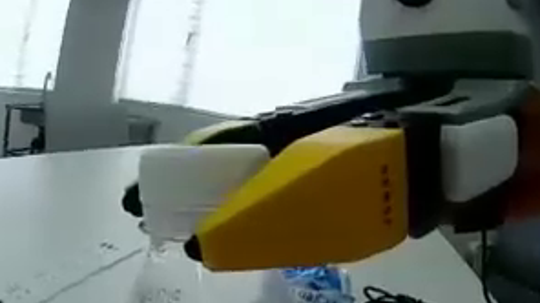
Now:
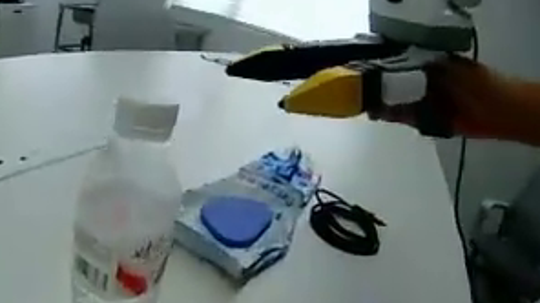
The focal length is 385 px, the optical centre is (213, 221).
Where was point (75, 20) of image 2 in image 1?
[23, 122]
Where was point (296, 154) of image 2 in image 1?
hidden
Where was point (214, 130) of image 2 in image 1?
hidden
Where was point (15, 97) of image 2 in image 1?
out of view
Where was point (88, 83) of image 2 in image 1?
[55, 189]
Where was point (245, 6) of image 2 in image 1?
[192, 91]
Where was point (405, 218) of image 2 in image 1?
[439, 291]
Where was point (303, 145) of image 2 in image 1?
hidden
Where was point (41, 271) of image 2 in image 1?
out of view
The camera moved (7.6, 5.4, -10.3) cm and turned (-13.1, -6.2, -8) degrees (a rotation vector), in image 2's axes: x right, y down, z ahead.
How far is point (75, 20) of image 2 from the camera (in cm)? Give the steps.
Match in image 1: (23, 122)
Lens distortion: too large to triangulate
Depth by eye ≈ 271.0 cm
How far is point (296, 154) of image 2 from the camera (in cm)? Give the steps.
Match in image 1: hidden, so can't triangulate
Depth by eye ≈ 63.2 cm
